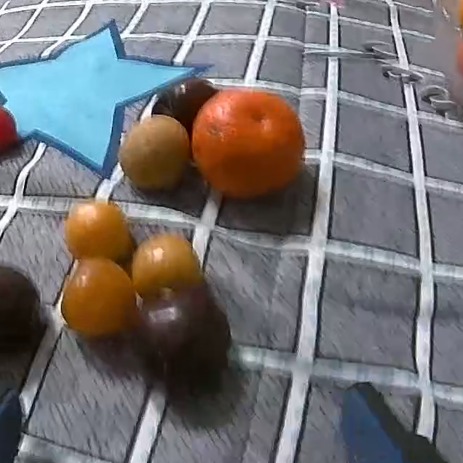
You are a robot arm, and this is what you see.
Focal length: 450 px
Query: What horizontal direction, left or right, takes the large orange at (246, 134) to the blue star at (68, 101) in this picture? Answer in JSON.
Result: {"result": "left"}
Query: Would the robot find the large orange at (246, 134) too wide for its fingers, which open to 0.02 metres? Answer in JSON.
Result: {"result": true}
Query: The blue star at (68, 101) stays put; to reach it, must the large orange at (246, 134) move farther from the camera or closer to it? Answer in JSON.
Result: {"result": "farther"}
